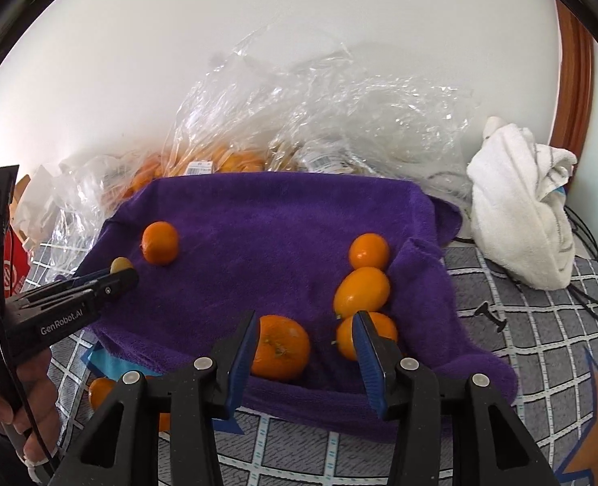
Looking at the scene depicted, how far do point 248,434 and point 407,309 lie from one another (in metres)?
0.131

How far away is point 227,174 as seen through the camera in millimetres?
272

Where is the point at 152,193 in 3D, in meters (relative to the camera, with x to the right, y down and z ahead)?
(-0.195, -0.068, 0.285)

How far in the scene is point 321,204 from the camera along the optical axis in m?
0.252

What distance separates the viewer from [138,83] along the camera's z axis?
0.317 metres

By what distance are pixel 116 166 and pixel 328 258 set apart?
1.215 feet

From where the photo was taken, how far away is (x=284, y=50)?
0.280m

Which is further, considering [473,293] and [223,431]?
[473,293]

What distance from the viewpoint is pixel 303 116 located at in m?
0.305

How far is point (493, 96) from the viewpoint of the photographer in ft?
0.843

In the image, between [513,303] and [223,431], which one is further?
[513,303]

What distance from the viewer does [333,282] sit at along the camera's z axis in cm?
18.8

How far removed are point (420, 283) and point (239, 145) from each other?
0.289 metres

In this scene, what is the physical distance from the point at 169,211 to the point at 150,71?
0.933ft

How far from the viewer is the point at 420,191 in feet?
0.699

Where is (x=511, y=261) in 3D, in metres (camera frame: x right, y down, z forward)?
(0.178, 0.013, 0.152)

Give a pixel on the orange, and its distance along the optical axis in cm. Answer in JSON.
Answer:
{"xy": [279, 348], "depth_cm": 12.6}

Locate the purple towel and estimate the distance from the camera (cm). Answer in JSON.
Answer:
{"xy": [277, 221], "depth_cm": 24.9}

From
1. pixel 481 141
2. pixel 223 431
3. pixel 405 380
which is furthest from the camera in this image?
pixel 481 141
